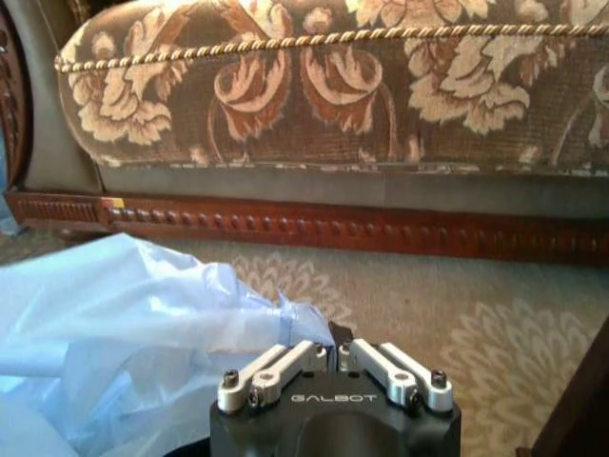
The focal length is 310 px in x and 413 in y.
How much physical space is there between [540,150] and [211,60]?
55.6 cm

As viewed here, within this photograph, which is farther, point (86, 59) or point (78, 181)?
point (78, 181)

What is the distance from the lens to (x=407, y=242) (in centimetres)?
70.1

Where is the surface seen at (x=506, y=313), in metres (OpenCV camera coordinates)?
(0.449, 0.134, 0.697)

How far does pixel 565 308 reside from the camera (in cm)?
70.3

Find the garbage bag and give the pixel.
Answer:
(124, 325)

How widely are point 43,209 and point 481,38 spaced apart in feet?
3.279

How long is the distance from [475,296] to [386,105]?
1.436ft

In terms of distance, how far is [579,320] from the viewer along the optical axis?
2.234 ft

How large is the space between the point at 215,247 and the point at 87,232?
1.117ft

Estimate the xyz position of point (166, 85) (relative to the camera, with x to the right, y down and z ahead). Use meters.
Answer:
(-0.246, -0.196, 0.542)

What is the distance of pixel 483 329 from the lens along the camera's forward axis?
2.198ft

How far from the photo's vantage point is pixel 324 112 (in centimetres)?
52.4

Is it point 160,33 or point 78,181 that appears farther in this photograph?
point 78,181

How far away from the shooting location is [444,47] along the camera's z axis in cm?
48.0

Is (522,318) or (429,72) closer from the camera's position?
(429,72)

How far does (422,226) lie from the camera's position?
2.249ft

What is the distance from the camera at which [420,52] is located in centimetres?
48.5
